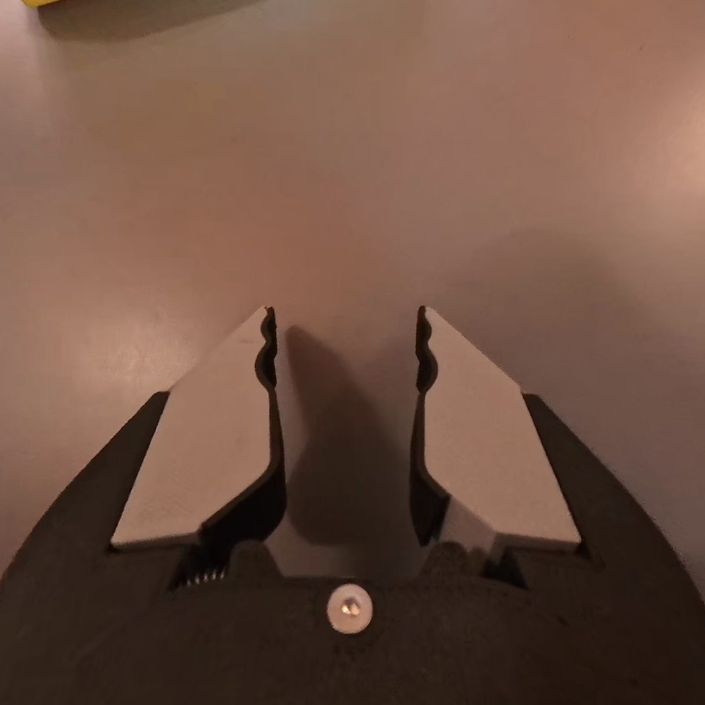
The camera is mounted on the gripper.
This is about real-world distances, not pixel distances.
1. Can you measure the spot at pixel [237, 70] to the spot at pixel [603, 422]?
24 cm
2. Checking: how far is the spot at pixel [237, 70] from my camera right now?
20 cm
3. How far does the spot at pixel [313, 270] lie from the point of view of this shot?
17 cm
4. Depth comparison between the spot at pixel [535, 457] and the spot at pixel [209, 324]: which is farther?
the spot at pixel [209, 324]
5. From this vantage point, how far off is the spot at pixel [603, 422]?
15 cm
